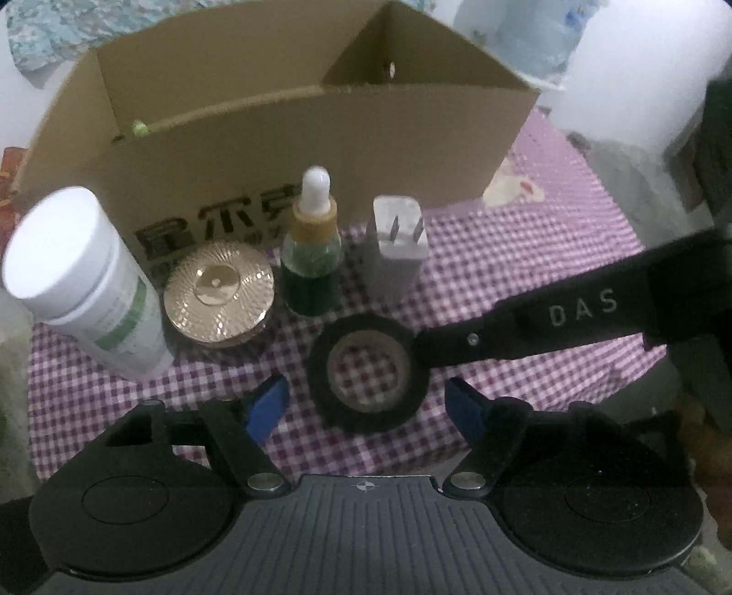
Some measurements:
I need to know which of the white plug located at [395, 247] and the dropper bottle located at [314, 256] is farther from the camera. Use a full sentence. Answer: Of the white plug located at [395, 247] and the dropper bottle located at [314, 256], the camera is farther from the white plug.
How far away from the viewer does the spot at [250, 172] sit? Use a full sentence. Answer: Looking through the camera, the spot at [250, 172] is about 15.0 cm away.
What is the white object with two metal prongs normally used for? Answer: It is plugged into a wall outlet to power or charge a device.
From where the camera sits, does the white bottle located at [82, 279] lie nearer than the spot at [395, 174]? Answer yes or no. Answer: yes
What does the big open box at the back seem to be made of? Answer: Brown cardboard
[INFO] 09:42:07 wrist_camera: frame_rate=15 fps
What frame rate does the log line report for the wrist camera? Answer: The log line reports a frame rate of 15 fps.
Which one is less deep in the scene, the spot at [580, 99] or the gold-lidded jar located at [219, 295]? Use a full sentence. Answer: The nearer to the camera, of the spot at [580, 99] and the gold-lidded jar located at [219, 295], is the gold-lidded jar located at [219, 295].
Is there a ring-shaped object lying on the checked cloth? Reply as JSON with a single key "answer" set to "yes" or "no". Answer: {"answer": "yes"}
